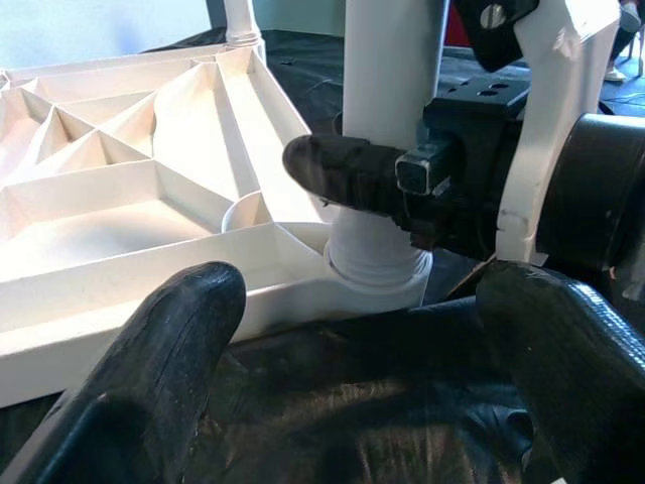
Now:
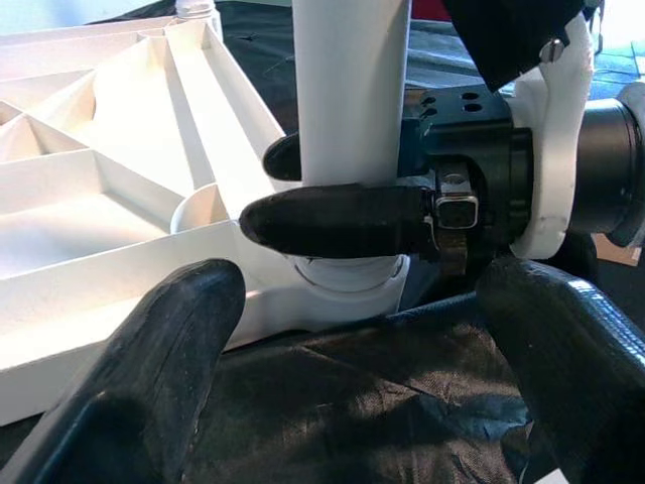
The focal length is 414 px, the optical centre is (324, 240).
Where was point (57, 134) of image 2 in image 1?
[123, 147]
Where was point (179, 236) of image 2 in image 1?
[228, 235]
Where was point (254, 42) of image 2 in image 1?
[294, 67]
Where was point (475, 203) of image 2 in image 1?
moved
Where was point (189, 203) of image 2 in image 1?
[237, 207]
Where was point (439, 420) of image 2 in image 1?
[452, 403]
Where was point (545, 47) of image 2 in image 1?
moved
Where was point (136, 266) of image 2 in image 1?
[189, 258]
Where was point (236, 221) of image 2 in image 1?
[275, 221]
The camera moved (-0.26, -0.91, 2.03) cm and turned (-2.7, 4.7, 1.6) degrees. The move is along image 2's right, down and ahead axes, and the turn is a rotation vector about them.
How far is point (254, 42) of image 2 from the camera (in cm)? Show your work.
In image 1: (294, 67)
Lens distortion: small
With the camera's turn undone = (294, 67) rotated by (2.7, -4.7, -1.6) degrees = (253, 43)
Disparity in x = 253 - 254 = -1 px, too small to triangulate
Depth by eye: about 46.1 cm
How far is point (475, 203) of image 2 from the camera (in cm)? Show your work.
In image 1: it moved, so can't triangulate
Depth by eye: about 11.0 cm
